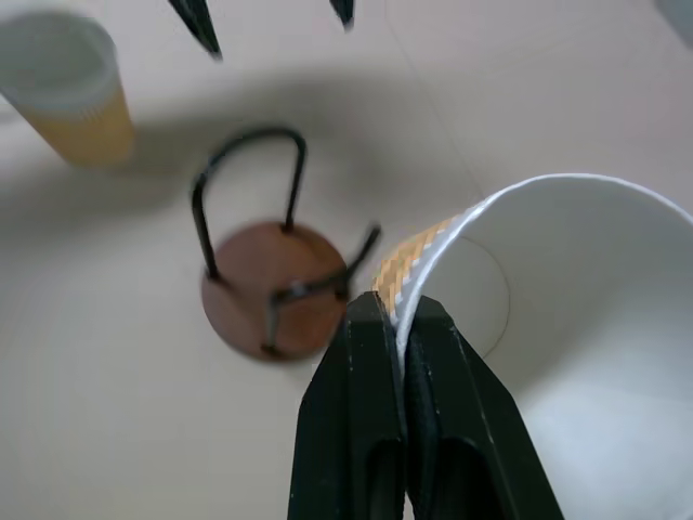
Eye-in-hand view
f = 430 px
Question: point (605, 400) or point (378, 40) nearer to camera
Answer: Point (605, 400)

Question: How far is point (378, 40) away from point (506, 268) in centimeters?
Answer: Around 37.2 cm

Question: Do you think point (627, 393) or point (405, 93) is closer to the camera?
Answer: Point (627, 393)

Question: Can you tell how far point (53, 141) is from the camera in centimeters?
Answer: Around 29.1 cm

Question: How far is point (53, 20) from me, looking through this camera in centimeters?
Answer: Around 26.7 cm

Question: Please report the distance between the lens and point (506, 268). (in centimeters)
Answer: Around 13.9 cm

